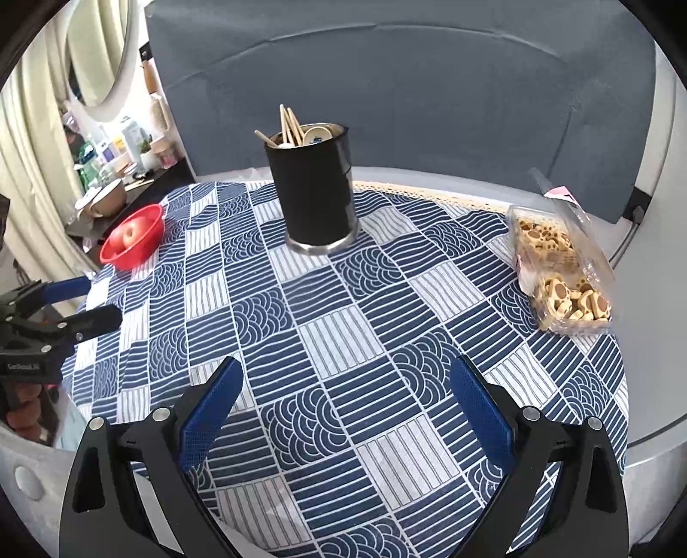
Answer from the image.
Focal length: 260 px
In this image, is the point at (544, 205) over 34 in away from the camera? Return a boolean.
false
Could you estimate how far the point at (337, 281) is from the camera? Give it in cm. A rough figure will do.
Roughly 33 cm.
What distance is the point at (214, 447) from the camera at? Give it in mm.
Looks like 212 mm.
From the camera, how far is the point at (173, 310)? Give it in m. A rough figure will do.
Depth: 0.33 m.
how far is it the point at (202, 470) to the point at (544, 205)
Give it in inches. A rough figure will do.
They're about 27 in apart.
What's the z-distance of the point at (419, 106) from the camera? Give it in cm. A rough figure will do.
The point at (419, 106) sits about 38 cm away.
